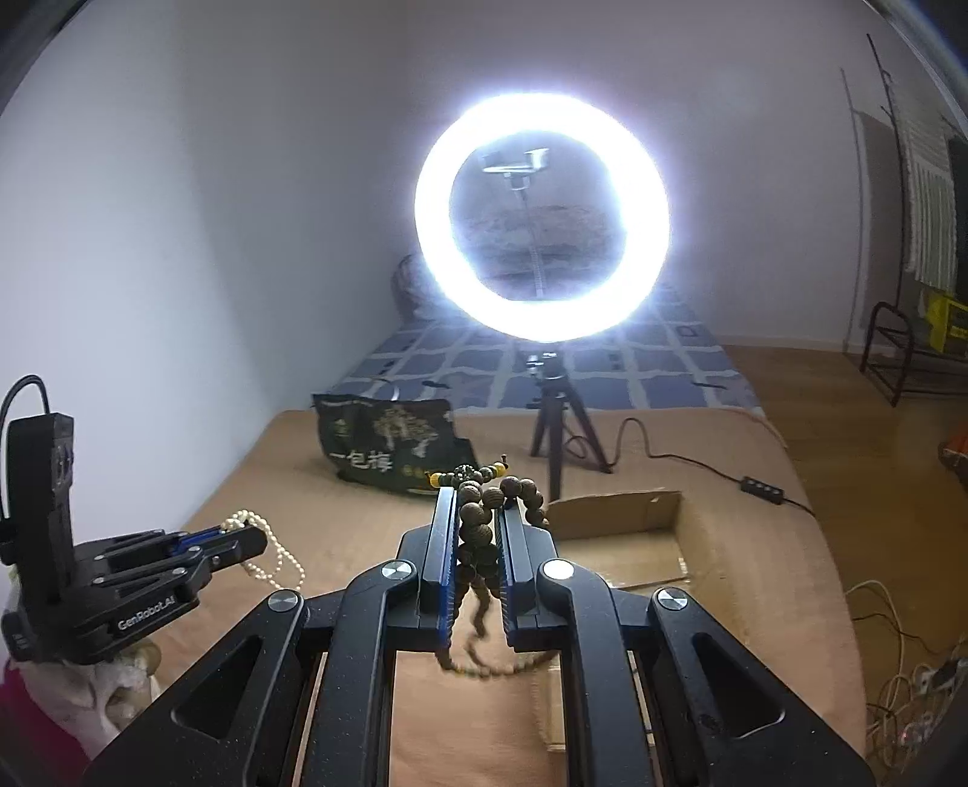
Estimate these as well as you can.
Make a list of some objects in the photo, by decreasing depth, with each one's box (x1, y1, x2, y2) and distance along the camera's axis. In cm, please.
- cardboard box: [534, 489, 746, 751]; 37.4 cm
- black inline cable controller: [740, 476, 785, 505]; 36.8 cm
- ring light: [414, 94, 669, 343]; 26.2 cm

